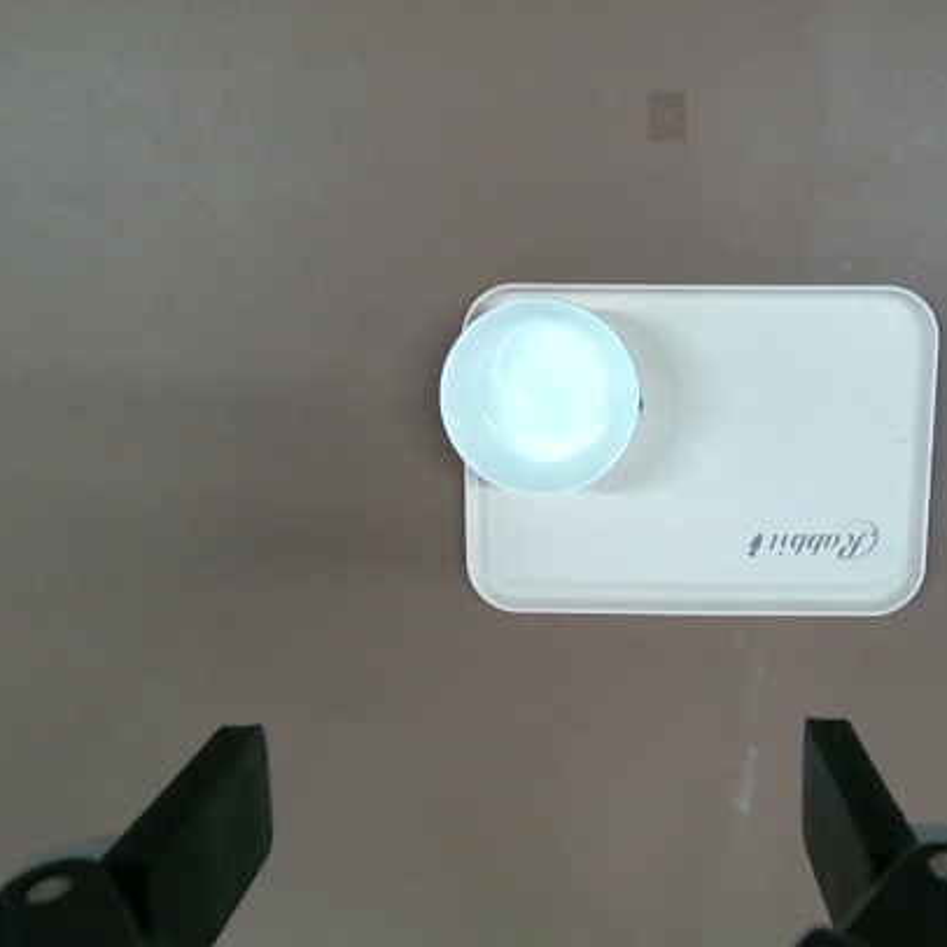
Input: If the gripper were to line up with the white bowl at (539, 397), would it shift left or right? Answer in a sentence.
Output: The side of the gripper that the white bowl at (539, 397) is on is the left.
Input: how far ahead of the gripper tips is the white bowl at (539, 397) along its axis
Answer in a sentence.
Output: Only counting the approach direction, the white bowl at (539, 397) is forward of the fingertip plane by 16.5 inches.
